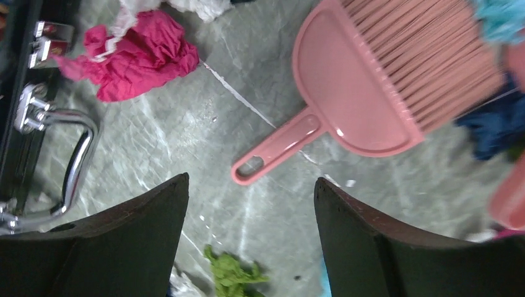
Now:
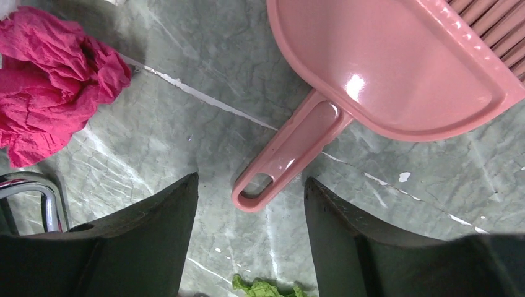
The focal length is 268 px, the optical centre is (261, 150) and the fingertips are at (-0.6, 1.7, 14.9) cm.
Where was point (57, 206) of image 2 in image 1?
[88, 148]
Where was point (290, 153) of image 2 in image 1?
[280, 147]
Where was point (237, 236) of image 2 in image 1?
[221, 208]
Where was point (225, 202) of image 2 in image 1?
[222, 176]
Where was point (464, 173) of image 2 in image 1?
[387, 189]
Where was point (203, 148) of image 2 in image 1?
[222, 129]
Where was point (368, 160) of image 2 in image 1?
[329, 165]
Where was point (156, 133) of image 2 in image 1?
[193, 109]
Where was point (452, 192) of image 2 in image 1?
[379, 201]
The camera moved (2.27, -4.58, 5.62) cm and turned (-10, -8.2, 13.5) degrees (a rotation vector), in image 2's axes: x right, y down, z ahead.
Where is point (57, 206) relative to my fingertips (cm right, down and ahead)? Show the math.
In image 1: (88, 148)
Lens distortion: small
With the camera's turn undone = (88, 148) rotated by (10, 8.2, -13.5) degrees = (136, 137)
Disparity in x = 136 - 57 = 79 px
Pixels from centre = 136 - 261 = -125 px
Depth = (focal length · move right - pixels from centre · move ahead) / disparity = (268 · 2.27 - (-125) · 5.62) / 79 = (608.36 - (-702.5)) / 79 = 1310.86 / 79 = 16.6 cm
Right of the camera ≈ -12.9 cm
Down from the camera ≈ 3.5 cm
From the fingertips = (right, down, depth) - fingertips = (-12.9, 3.5, 16.6) - (-0.6, 1.7, 14.9) = (-12.3, 1.8, 1.7) cm
Between the fingers? no
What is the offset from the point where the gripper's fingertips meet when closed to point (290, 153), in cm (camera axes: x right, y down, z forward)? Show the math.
In image 1: (280, 147)
Lens distortion: small
With the camera's turn undone = (280, 147) rotated by (10, 8.2, -13.5) degrees = (313, 90)
Disparity in y = 90 - 153 = -63 px
Pixels from centre = 90 - 150 = -60 px
Depth = (focal length · move down - pixels from centre · move ahead) / disparity = (268 · (-4.58) - (-60) · 5.62) / (-63) = (-1227.44 - (-337.2)) / (-63) = -890.24 / (-63) = 14.1 cm
Right of the camera = (x - centre x) · depth / focal length = (290 - 261) · 14.1 / 268 = 1.5 cm
Down from the camera = (y - centre y) · depth / focal length = (153 - 150) · 14.1 / 268 = 0.2 cm
From the fingertips = (right, down, depth) - fingertips = (1.5, 0.2, 14.1) - (-0.6, 1.7, 14.9) = (2.1, -1.5, -0.8) cm
Between the fingers? maybe
